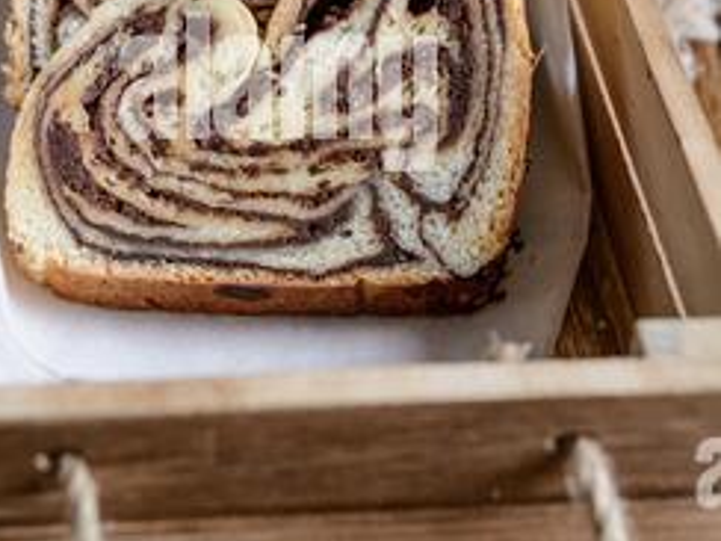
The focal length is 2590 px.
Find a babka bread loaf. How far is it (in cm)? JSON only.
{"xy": [291, 140], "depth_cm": 59.2}
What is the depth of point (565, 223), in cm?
61.3
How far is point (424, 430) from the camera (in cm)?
50.4
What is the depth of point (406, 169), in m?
0.590
